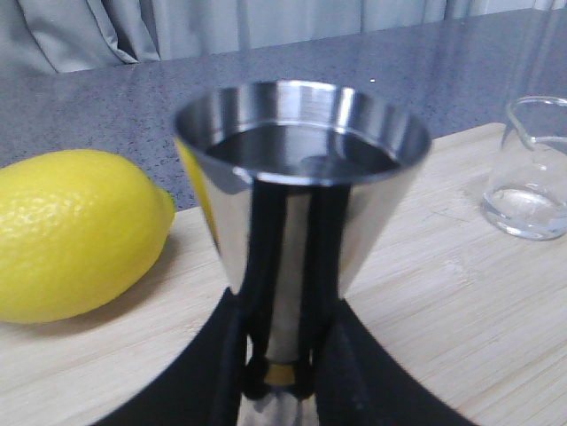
<question>Is 'go right' good advice for getting the gripper to the yellow lemon at x=75, y=231, judging by the camera view?</question>
<answer>no</answer>
<question>For a person facing the camera, which one is on their right, the jigger at x=301, y=196 or the yellow lemon at x=75, y=231?</question>
<answer>the yellow lemon</answer>
<question>Would it be a mistake to say the yellow lemon at x=75, y=231 is farther from the camera than the jigger at x=301, y=196?</question>
<answer>no</answer>
<question>If the arm drove the camera straight at either of the jigger at x=301, y=196 or the yellow lemon at x=75, y=231 at the same speed, which would leave more time to stop before impact?</question>
<answer>the yellow lemon</answer>
